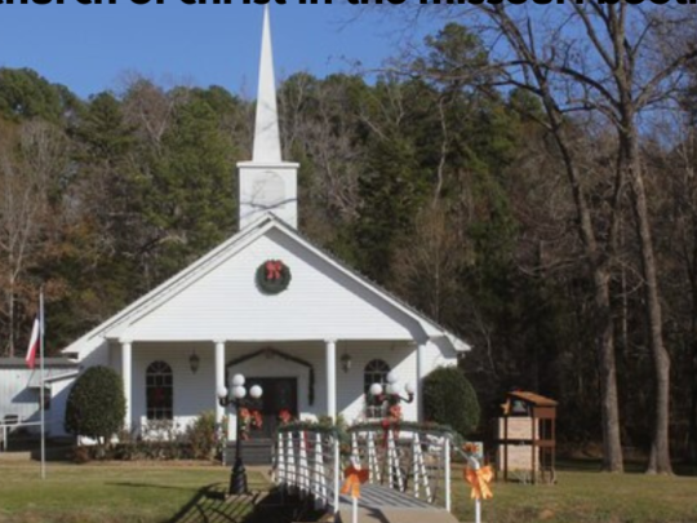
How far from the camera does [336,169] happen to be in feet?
250

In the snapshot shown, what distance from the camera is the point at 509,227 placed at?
53.1m

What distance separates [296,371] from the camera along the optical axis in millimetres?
41727

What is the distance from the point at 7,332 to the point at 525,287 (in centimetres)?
2913

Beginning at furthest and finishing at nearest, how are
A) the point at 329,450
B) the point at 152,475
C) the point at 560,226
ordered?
the point at 560,226 → the point at 152,475 → the point at 329,450

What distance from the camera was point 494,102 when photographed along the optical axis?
36.6m

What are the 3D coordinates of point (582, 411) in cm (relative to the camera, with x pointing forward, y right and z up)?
(5182, 832, -532)

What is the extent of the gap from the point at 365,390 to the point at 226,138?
31.4 m

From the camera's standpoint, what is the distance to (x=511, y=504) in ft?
81.2

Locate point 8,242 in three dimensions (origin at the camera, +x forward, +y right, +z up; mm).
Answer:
(66512, -15504, 883)

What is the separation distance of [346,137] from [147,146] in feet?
36.2

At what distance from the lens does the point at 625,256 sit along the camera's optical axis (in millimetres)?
49398

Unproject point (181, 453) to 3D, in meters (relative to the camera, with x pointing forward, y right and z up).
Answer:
(37.83, -4.33, -4.99)

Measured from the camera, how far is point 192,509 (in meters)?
26.4

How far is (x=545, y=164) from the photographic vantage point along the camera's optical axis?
61.0 m

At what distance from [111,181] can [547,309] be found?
87.8 ft

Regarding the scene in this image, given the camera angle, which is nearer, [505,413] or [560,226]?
[505,413]

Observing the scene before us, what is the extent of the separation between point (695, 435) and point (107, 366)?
19.7m

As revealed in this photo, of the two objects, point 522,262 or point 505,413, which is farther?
point 522,262

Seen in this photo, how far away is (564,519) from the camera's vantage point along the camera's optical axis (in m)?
23.9

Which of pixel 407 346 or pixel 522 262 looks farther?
pixel 522 262

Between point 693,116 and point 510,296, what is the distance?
12.8 m

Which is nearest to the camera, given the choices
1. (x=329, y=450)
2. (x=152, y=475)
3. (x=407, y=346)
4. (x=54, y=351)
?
(x=329, y=450)
